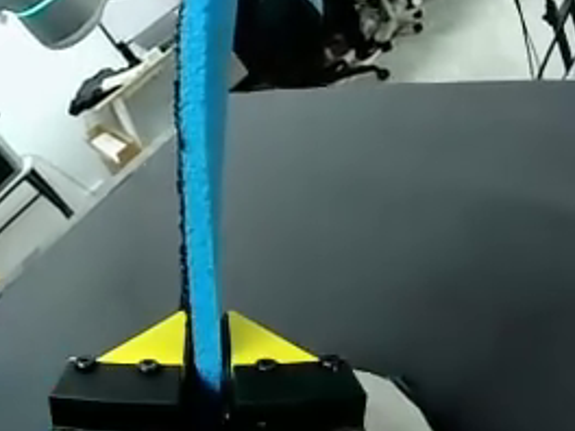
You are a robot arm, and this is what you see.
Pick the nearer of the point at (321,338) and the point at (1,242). point at (321,338)
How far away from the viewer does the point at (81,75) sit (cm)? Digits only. 281
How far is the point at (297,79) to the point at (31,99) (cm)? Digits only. 179
